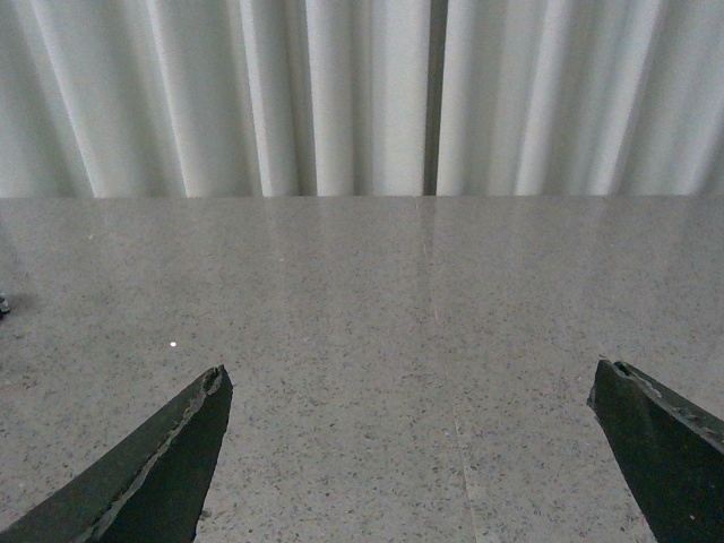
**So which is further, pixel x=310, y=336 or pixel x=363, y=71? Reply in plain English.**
Farther: pixel x=363, y=71

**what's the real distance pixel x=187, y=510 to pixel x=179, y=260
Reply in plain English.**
The distance is about 17.7 in.

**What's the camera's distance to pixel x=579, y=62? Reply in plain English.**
Pixel x=579, y=62 sits about 23.6 in away.

